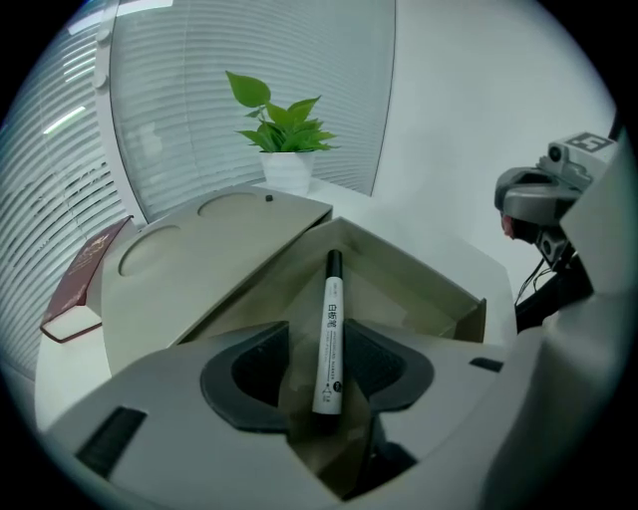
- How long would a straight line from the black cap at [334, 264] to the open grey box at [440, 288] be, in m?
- approx. 0.107 meters
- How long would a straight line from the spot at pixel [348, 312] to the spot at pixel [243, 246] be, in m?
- approx. 0.104 meters
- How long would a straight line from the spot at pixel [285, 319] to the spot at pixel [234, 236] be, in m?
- approx. 0.083 meters
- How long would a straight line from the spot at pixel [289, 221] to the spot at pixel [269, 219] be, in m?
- approx. 0.021 meters
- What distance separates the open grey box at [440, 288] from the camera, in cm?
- approx. 11.8 centimeters
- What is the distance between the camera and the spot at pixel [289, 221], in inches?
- approx. 5.6 inches
